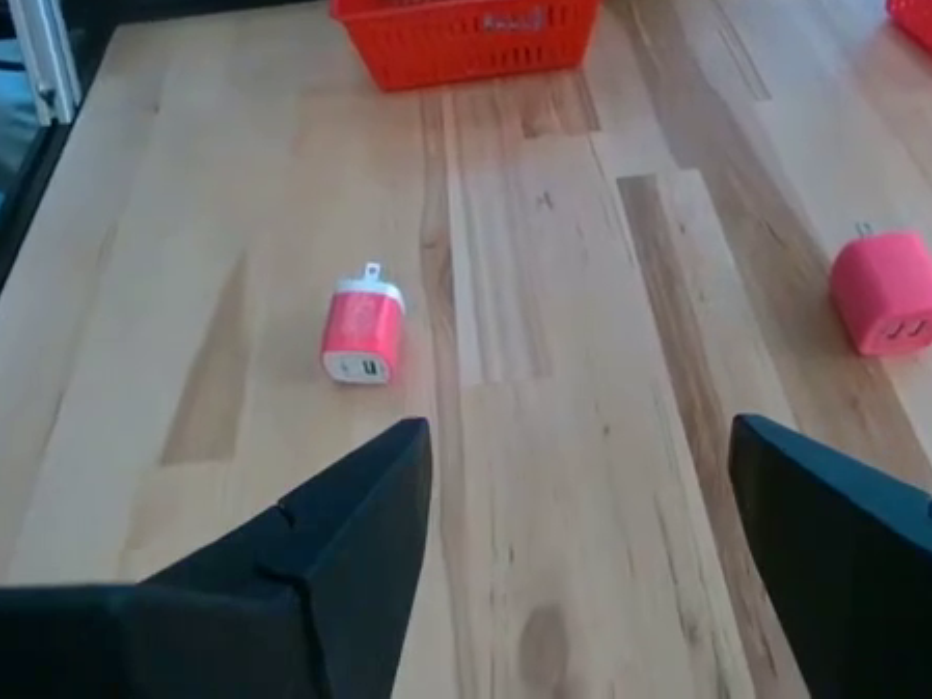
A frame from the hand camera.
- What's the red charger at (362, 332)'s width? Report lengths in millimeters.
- roughly 28 mm
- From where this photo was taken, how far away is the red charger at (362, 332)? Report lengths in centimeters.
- roughly 27.2 cm
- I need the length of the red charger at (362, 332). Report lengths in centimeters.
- roughly 5.2 cm
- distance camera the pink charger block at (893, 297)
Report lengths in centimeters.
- roughly 26.1 cm
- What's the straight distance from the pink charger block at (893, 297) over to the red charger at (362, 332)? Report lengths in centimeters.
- roughly 21.0 cm
